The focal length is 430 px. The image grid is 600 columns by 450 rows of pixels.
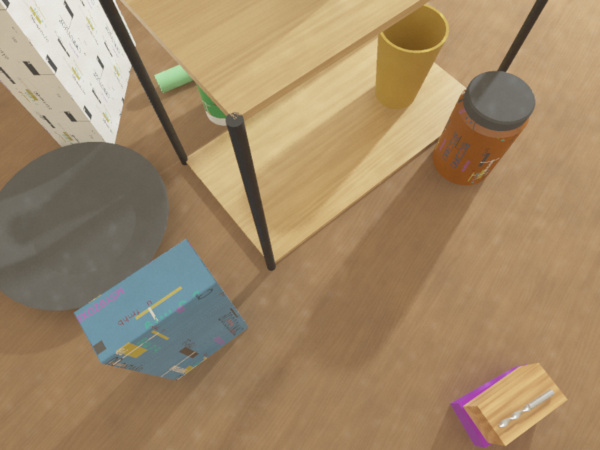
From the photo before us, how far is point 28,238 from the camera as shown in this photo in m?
0.50

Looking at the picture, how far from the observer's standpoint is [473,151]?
1.494 feet

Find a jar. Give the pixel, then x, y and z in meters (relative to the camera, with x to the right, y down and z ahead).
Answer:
[483,127], at (0.184, -0.098, 0.426)

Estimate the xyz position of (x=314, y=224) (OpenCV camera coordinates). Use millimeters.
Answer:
(17, 0, 498)

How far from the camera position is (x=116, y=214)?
511mm

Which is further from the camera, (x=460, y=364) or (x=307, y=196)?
(x=307, y=196)

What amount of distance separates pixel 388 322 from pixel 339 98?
0.983 feet

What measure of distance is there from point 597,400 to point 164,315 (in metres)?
0.43

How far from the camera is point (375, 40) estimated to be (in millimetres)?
612

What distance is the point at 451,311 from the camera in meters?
0.46

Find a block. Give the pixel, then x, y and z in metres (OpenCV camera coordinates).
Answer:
[512, 401], at (0.183, 0.152, 0.367)

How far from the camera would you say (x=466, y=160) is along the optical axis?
0.47 meters

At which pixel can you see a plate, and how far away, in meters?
[79,224], 0.506 meters

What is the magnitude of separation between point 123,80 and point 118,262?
0.26 m

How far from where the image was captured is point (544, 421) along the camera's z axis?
1.370ft

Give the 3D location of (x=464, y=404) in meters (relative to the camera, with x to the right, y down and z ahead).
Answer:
(0.155, 0.169, 0.401)

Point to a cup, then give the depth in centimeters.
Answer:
[406, 64], 47.9 centimeters

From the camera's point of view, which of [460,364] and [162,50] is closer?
[460,364]

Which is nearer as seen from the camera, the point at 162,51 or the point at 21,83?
the point at 21,83

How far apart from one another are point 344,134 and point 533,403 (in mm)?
356

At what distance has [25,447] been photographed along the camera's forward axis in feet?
1.36
